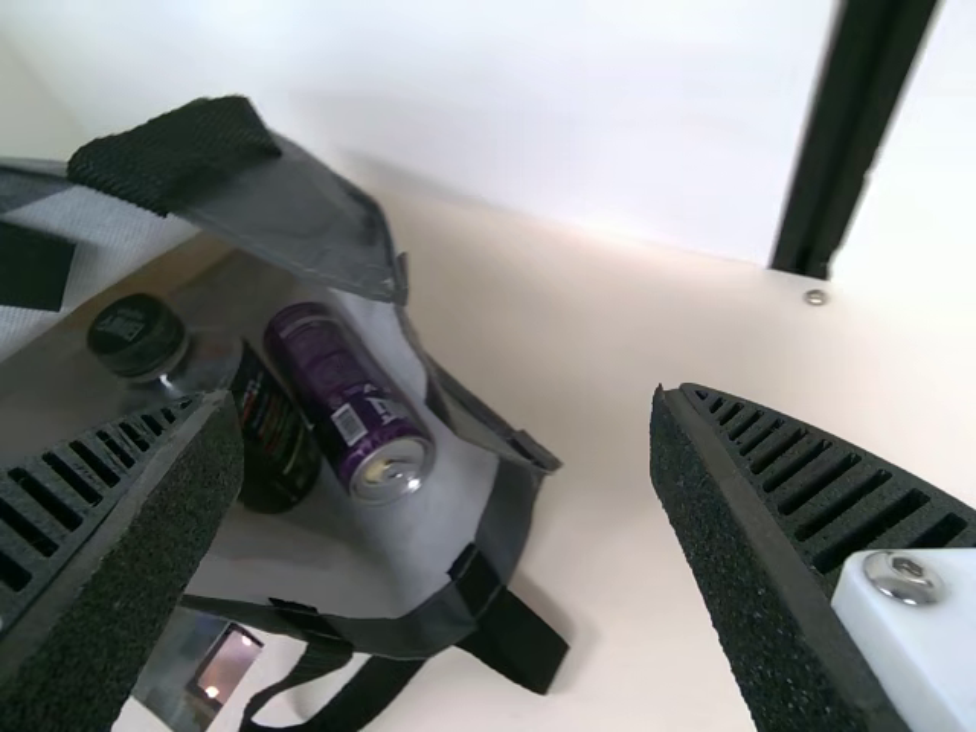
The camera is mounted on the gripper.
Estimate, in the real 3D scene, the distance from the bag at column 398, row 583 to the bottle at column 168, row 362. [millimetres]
Approximately 169mm
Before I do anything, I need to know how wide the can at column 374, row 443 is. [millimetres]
Approximately 55mm
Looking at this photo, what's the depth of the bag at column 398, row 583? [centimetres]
Approximately 33.3cm
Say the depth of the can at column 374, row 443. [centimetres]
Approximately 33.6cm
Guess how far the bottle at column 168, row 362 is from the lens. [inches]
Approximately 11.7in
